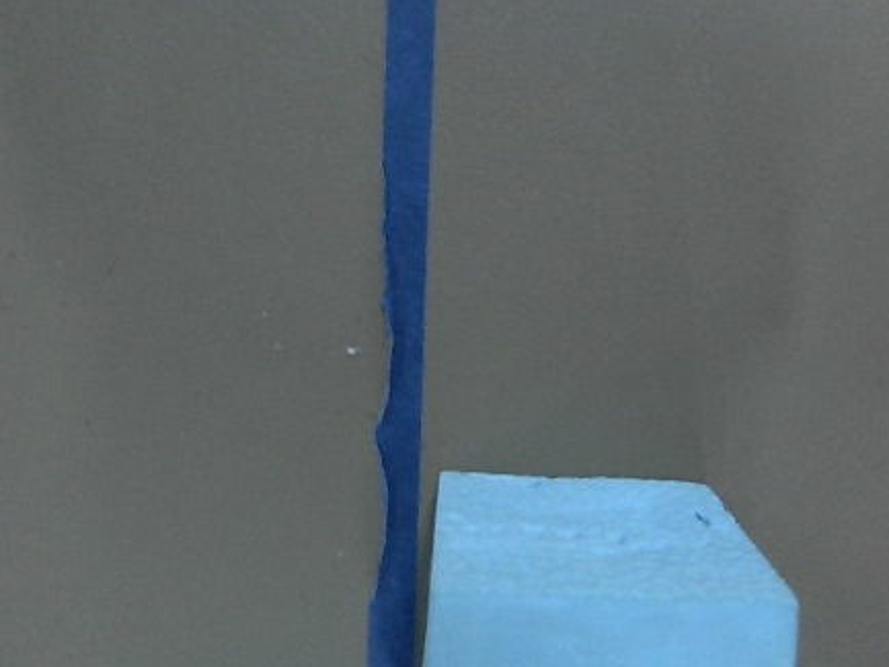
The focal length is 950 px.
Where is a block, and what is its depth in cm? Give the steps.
Location: (602, 604)
Edge pixels: (429, 603), (794, 617)
Size in pixels = √((794 − 429)² + (617 − 603)²) = 365 px
True size ≈ 5.7 cm
Distance = focal length × true size / size in pixels = 950 × 5.7 / 365 = 14.8 cm
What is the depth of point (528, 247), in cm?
20.2
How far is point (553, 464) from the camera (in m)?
0.206
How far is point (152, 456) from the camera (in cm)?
20.1
